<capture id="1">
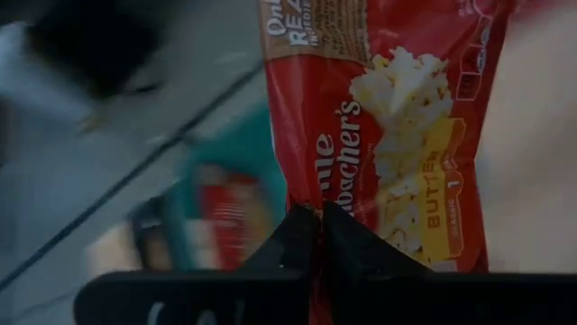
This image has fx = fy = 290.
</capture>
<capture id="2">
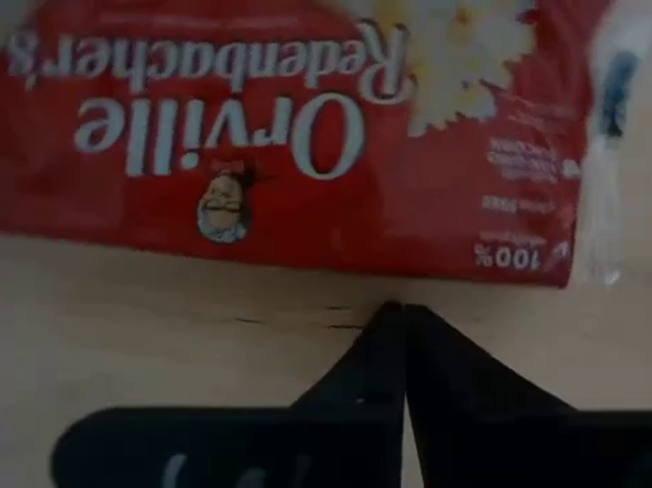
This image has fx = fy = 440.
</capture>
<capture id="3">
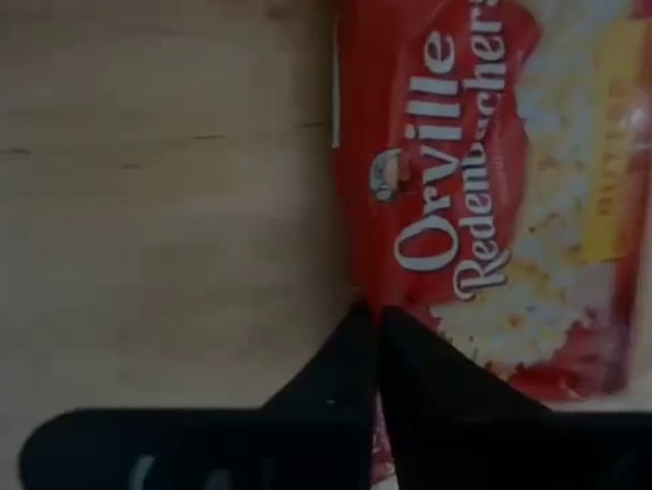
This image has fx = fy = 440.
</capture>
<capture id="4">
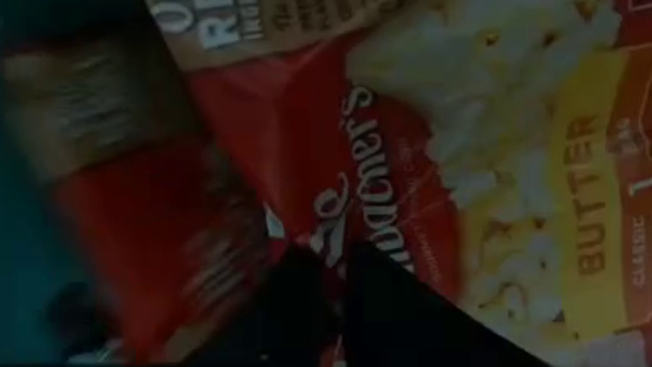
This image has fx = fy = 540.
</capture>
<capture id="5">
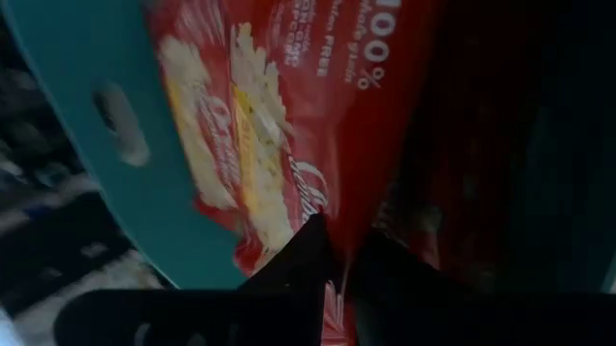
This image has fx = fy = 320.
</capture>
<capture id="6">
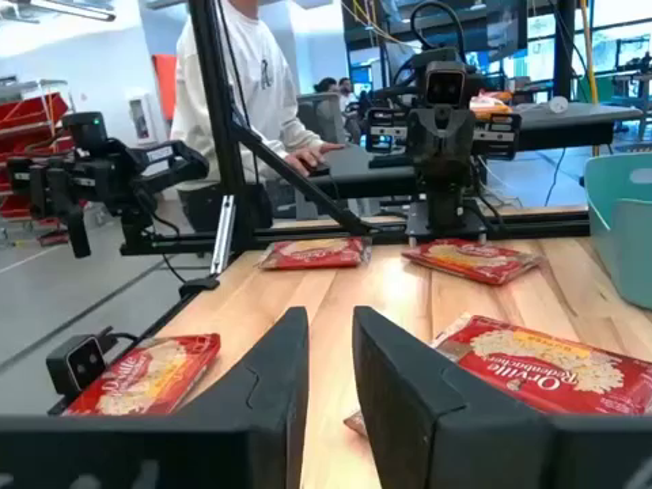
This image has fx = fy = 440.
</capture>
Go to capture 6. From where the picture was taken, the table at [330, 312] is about 22 inches away.
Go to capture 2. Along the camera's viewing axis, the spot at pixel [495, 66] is 3 inches out.
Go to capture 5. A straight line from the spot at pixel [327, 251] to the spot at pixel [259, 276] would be 1 inch long.
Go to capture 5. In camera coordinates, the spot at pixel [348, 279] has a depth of 3 inches.
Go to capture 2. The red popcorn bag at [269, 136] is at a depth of 3 inches.
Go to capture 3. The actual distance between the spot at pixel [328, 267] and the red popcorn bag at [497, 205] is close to 2 inches.
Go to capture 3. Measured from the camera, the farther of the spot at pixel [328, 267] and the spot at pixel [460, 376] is the spot at pixel [328, 267].
